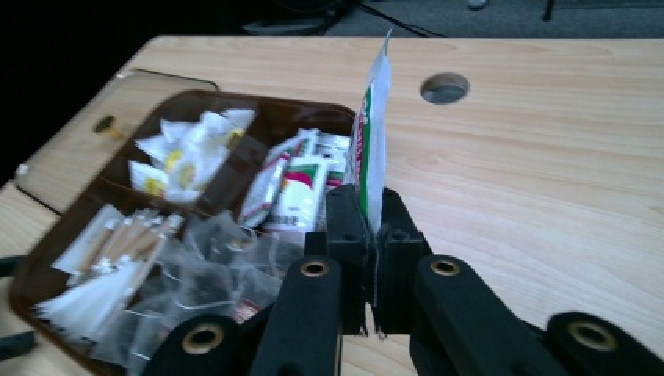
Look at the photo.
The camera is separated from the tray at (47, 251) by 299 mm.
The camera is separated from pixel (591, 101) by 302 mm.
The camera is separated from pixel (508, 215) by 266 mm.
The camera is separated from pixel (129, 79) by 556 mm.
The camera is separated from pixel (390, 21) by 1545 mm.
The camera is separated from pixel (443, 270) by 71 mm.
